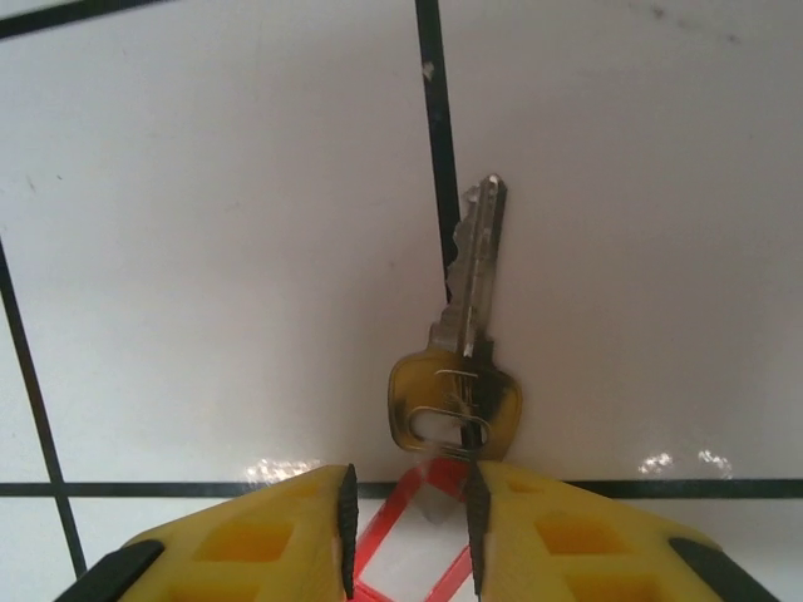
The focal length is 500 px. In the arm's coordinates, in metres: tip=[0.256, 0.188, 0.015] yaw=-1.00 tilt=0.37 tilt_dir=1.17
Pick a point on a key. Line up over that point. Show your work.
Key: at (458, 389)
Spot straight below the gripper: (418, 473)
Gap right in the image: about 0.008 m
Gap up in the image: about 0.018 m
Image right, in the arm's axes = (cos(yaw), sin(yaw)) = (cos(-1.00), sin(-1.00)) = (0.540, -0.841)
Image up, in the arm's axes = (-sin(yaw), cos(yaw)) = (0.841, 0.540)
Move = gap right * image right + gap up * image up = 0.008 * (0.540, -0.841) + 0.018 * (0.841, 0.540) = (0.019, 0.003) m
Goal = tip + move = (0.256, 0.188) + (0.019, 0.003) = (0.275, 0.191) m
Distance to move = sqrt(0.019^2 + 0.003^2) = 0.019 m
Lined up before moving (within 0.02 m)? 0.019 < 0.02, so yes
